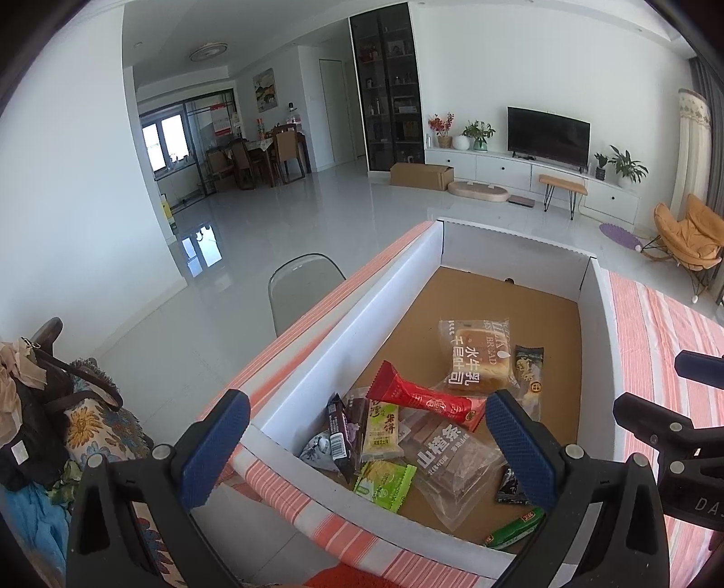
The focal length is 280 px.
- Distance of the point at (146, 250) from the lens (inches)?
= 48.7
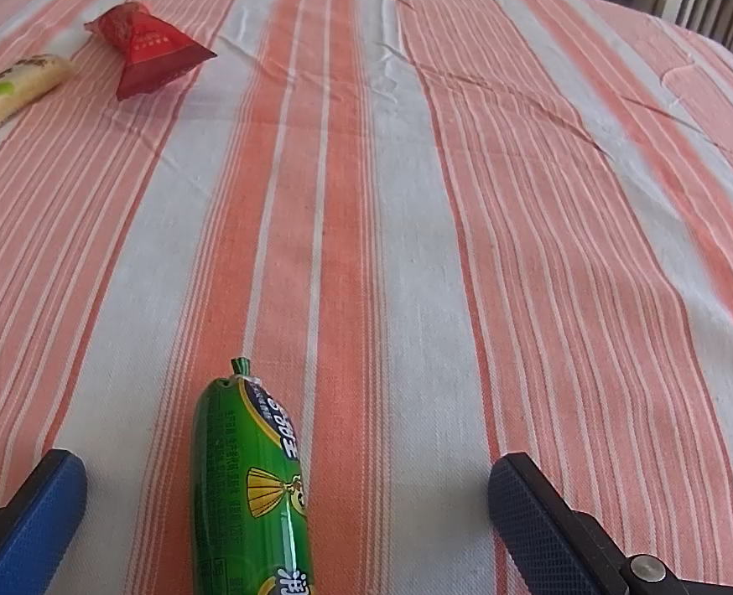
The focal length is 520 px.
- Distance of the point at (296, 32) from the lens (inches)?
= 10.1
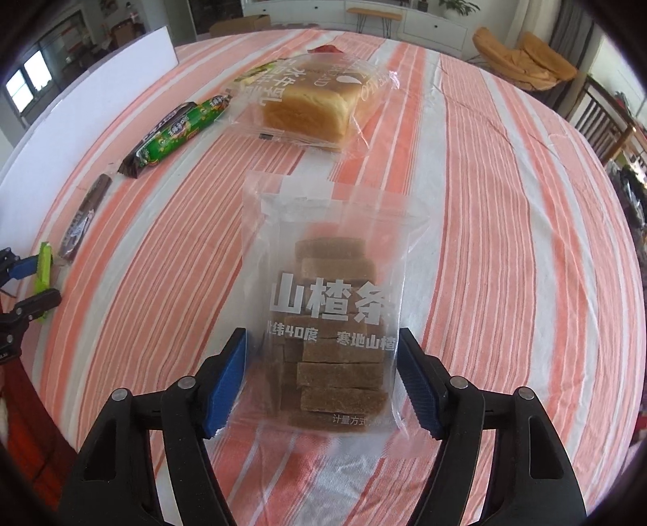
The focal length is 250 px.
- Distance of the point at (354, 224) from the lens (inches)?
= 5.3
